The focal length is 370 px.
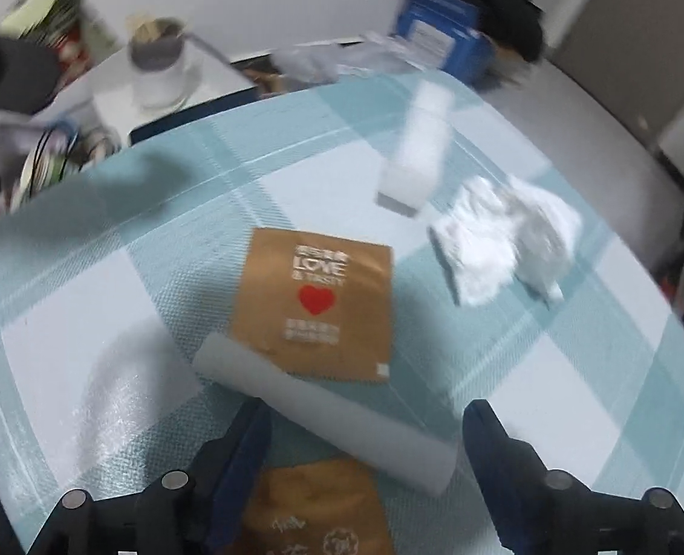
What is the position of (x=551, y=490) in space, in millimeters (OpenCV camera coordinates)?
(45, 45, 61)

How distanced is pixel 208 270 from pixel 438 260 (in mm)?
107

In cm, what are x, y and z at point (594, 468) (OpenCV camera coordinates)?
(12.5, 9.3, 13.6)

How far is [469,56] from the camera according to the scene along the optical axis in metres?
1.026

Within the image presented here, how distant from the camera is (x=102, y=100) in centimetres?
65.4

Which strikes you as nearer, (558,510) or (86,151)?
(558,510)

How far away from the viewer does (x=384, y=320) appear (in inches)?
6.10

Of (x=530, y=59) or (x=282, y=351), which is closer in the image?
(x=282, y=351)

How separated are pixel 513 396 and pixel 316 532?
0.103m

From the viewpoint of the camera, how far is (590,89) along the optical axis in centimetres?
175.3

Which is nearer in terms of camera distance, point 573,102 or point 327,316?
point 327,316

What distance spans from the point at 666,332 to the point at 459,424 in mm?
197

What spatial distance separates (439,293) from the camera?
0.169 metres

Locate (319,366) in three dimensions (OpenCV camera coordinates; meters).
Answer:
(-0.009, 0.034, 0.140)

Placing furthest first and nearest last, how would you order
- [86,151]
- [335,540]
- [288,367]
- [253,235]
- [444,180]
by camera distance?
[86,151] → [444,180] → [253,235] → [288,367] → [335,540]

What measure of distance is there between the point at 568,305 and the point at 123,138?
0.748 metres

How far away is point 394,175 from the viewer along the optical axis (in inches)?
6.58

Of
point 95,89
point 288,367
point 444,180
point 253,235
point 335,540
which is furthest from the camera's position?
point 95,89

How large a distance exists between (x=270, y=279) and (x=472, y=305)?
93 millimetres

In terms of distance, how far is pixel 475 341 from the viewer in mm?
160

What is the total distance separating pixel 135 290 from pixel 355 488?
0.118m

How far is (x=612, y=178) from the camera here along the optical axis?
47.42 inches

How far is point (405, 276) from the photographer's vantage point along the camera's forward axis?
0.558 feet
